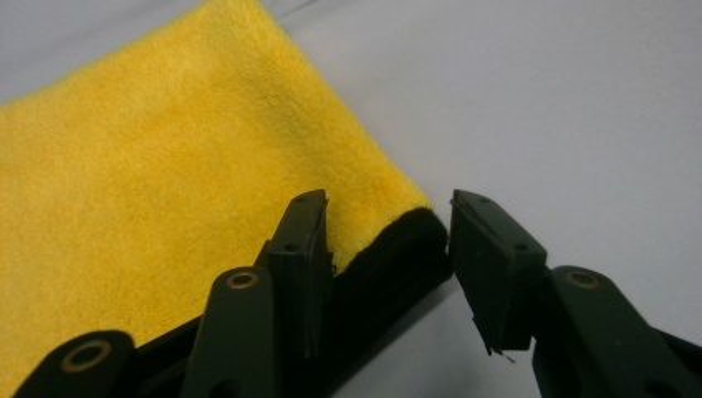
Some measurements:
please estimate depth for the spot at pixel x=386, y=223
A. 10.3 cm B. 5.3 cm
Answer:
A.
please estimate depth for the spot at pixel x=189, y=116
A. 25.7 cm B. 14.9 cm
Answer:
B.
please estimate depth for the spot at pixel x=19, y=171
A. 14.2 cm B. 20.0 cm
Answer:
A.
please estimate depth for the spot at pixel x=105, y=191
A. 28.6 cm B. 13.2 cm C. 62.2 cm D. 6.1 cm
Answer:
B.
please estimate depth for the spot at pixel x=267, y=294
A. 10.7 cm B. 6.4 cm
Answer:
B.
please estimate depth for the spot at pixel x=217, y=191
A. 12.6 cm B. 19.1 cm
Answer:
A.
